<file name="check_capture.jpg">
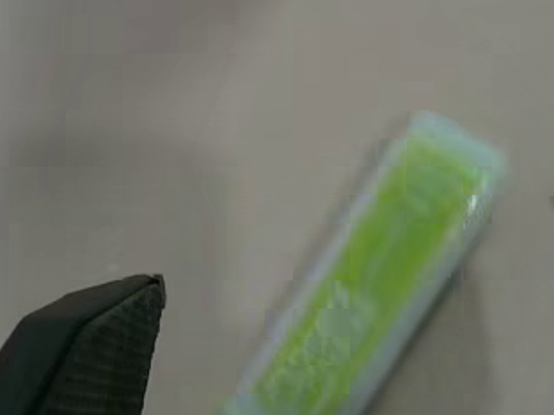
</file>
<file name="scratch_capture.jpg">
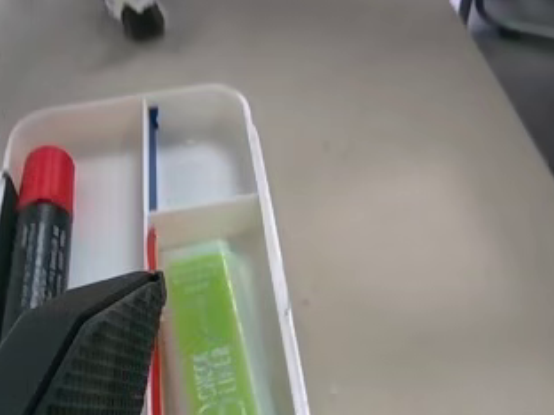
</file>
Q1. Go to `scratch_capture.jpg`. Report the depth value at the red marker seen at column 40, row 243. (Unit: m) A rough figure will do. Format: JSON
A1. {"estimate_m": 0.22}

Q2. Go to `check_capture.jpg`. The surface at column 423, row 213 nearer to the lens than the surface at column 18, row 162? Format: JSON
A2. {"estimate": true}

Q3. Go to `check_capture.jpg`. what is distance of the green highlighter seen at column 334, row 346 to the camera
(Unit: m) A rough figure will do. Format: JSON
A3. {"estimate_m": 0.14}

